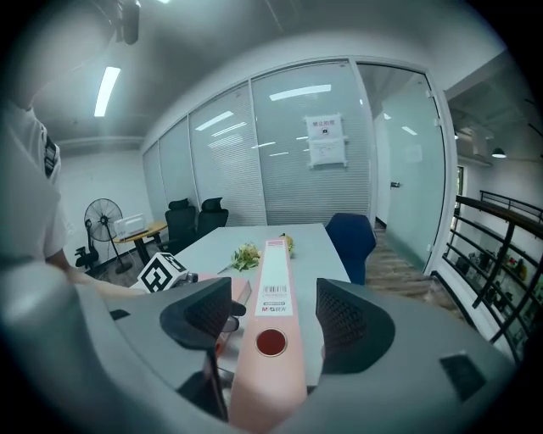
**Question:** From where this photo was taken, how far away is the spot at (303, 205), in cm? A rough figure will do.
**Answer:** approx. 130 cm

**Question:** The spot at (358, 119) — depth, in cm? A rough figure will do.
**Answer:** approx. 87 cm

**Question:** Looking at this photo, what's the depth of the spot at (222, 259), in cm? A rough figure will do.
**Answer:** approx. 68 cm

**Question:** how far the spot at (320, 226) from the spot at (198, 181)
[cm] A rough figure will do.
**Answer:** approx. 175 cm

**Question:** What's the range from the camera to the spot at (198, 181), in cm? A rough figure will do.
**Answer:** approx. 174 cm

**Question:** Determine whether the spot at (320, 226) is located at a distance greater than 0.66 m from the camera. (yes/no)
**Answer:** yes

